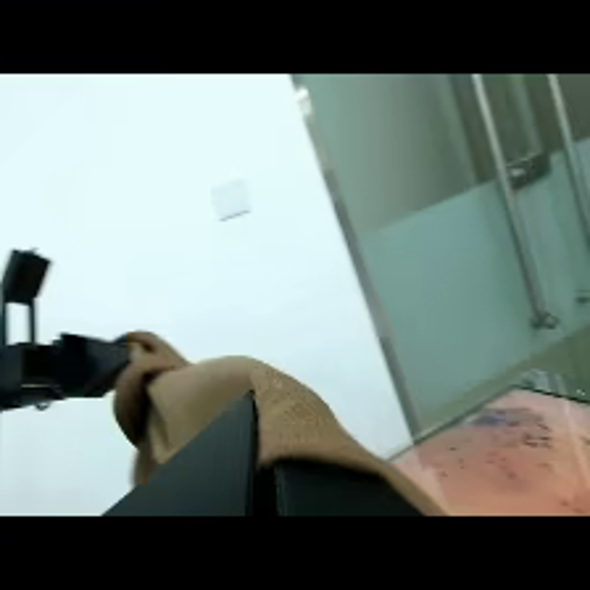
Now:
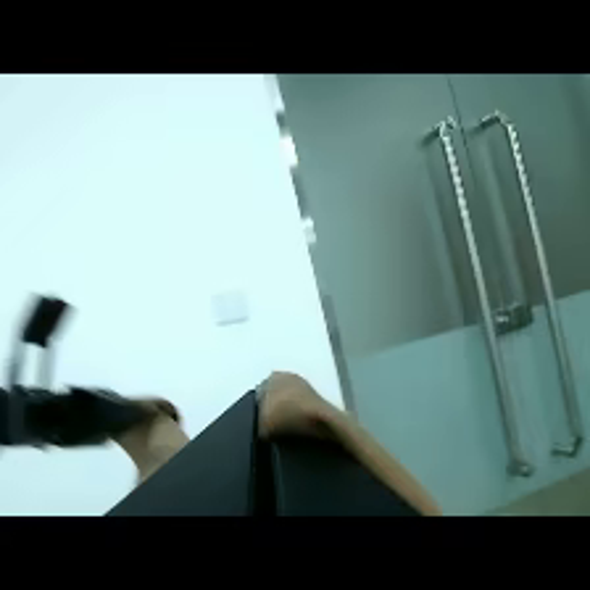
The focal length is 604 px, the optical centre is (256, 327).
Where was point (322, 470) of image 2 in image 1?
on the gripper
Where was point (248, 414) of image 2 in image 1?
on the gripper
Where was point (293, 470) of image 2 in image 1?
on the gripper
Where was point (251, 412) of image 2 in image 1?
on the gripper
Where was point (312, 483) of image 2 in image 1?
on the gripper
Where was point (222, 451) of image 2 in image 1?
on the gripper
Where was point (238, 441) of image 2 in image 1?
on the gripper
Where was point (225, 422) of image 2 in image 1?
on the gripper
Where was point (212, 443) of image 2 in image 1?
on the gripper
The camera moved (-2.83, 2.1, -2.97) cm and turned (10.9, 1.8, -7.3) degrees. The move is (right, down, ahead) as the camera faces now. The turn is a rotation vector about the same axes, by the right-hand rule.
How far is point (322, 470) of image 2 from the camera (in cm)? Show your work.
Match in image 1: it moves with the camera, so can't triangulate
Estimated depth ≈ 11.7 cm
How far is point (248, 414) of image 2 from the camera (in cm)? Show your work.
Match in image 1: it moves with the camera, so can't triangulate
Estimated depth ≈ 14.9 cm
